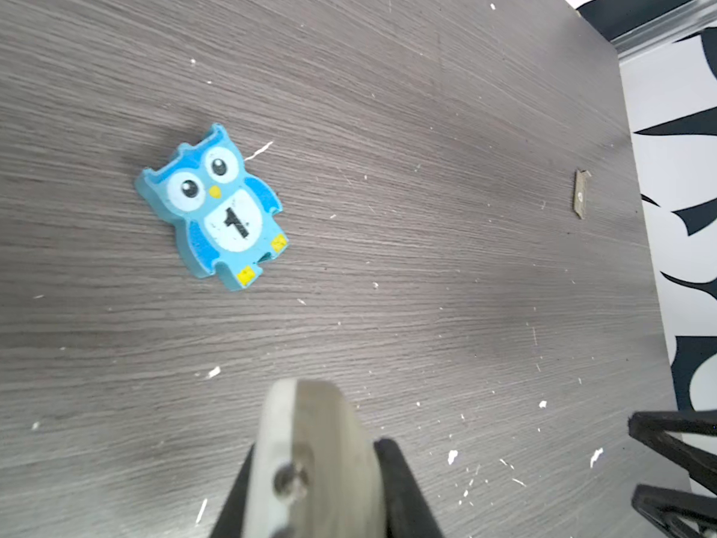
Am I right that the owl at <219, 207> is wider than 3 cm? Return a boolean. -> true
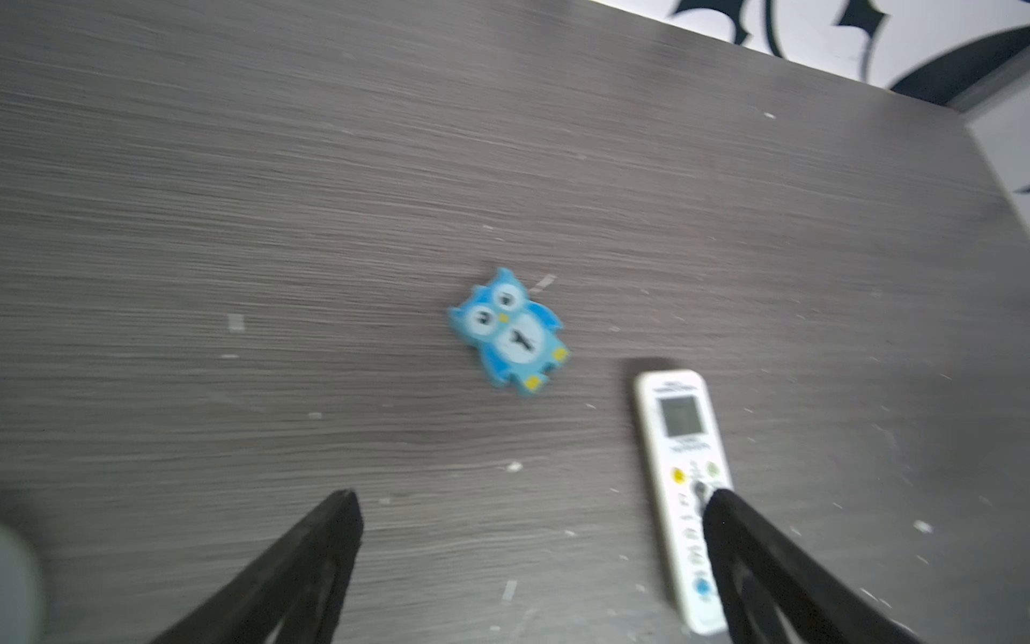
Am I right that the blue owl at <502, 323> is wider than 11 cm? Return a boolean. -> false
